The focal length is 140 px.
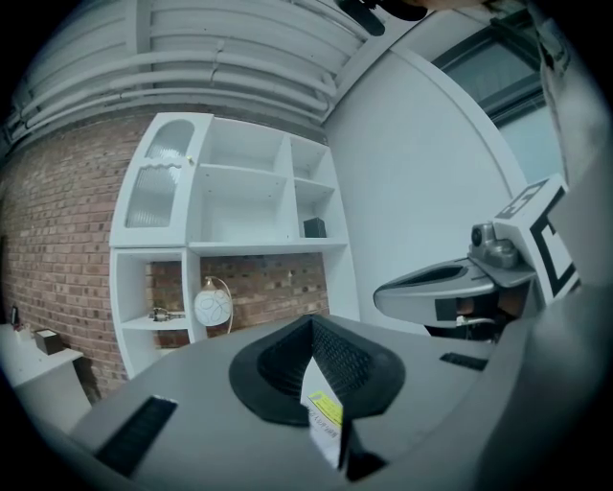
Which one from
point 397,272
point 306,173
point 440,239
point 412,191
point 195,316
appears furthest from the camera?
point 306,173

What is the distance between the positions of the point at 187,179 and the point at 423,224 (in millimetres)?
1113

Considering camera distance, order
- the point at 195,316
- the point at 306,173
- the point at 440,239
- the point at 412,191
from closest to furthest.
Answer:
the point at 195,316, the point at 440,239, the point at 412,191, the point at 306,173

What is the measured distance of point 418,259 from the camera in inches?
27.87

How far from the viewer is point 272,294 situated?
77.7 cm

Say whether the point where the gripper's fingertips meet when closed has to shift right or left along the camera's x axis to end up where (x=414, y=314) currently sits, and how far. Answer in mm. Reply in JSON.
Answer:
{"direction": "right", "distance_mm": 76}

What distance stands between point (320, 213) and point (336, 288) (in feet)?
1.530

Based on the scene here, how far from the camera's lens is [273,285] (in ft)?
2.596

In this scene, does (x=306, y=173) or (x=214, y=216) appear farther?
(x=306, y=173)

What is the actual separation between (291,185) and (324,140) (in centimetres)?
111.3

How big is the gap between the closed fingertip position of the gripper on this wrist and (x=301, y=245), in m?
0.494

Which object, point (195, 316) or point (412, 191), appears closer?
point (195, 316)

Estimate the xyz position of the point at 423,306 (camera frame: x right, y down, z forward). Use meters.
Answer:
(0.086, 0.046, 0.085)

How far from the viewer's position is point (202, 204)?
24.08 inches

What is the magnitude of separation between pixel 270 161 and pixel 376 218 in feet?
2.699

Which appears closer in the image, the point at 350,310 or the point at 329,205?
the point at 350,310

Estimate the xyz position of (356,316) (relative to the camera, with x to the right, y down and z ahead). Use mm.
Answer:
(250, 368, 667)

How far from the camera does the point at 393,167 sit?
0.804 meters

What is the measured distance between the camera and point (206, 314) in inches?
14.65

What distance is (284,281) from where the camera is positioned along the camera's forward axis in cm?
82.7

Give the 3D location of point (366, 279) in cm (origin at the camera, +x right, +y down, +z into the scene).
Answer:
(44.1, 26.4, 102.1)

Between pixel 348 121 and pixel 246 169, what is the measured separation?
1172 mm

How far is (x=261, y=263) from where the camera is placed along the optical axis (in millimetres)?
784

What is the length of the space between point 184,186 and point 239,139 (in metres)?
0.474

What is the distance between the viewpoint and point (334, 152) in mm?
1276

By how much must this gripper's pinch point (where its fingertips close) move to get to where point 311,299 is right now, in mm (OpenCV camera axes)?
(21, 298, 772)

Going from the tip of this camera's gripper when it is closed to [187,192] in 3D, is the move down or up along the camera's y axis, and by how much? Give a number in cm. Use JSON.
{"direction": "up", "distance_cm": 23.2}
